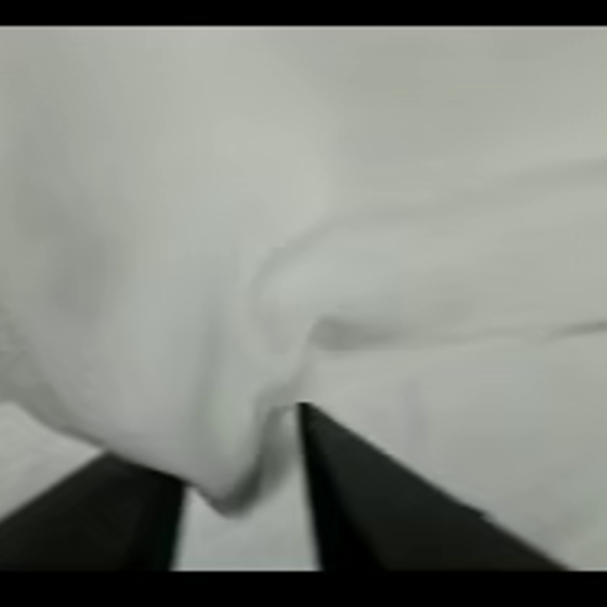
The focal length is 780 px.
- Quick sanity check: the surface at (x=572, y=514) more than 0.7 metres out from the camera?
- no
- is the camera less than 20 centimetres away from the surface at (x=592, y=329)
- no
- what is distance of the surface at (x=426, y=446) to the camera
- 25 centimetres
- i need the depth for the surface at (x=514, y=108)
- 20 centimetres
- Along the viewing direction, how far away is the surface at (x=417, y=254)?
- 22 centimetres
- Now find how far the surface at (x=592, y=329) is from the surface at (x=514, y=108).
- 8 centimetres
